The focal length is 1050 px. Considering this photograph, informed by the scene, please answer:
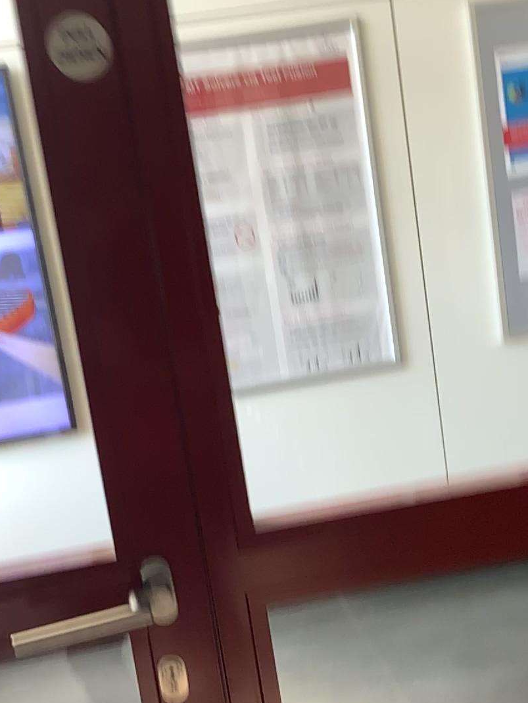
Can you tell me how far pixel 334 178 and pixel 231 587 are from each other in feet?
9.27

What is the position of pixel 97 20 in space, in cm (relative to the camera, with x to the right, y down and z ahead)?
(-16, -32, 105)

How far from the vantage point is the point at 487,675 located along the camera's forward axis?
10.3 feet

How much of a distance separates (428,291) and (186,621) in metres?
2.90

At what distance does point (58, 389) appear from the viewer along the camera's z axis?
3.67 metres

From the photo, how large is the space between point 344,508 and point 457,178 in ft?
9.50

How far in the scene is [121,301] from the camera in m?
1.07

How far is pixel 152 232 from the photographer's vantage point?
1.07 meters

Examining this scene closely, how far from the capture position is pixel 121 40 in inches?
41.6

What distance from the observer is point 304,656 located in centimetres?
349

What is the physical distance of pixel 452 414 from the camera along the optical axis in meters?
3.92

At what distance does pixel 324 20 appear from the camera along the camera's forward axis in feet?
12.3

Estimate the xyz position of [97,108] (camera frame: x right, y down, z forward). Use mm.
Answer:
(-164, -238, 1055)

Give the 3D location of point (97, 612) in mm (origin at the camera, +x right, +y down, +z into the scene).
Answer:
(-175, 274, 1090)

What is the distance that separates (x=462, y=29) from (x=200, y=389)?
3070 millimetres

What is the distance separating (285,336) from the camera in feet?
12.6
